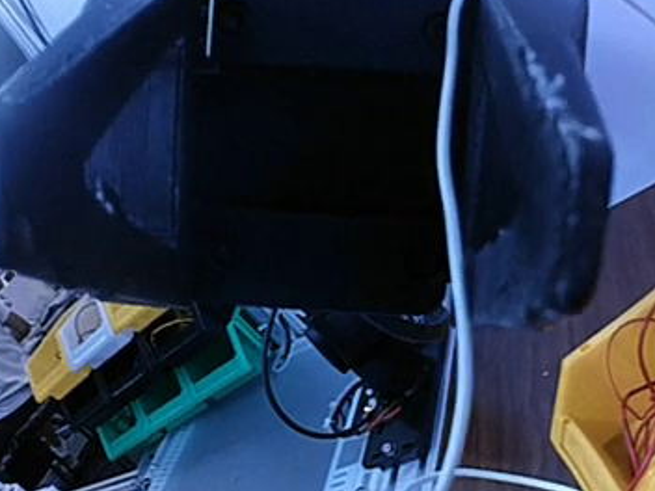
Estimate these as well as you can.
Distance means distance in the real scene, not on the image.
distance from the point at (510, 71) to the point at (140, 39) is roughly 1.9 inches
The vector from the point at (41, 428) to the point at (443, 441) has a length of 104.8 inches.
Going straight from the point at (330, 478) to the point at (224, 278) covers 19.7 inches.
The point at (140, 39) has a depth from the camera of 3.1 inches.
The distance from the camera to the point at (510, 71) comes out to 2.8 inches.
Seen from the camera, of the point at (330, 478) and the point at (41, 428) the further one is the point at (41, 428).
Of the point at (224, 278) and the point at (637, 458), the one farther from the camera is the point at (637, 458).
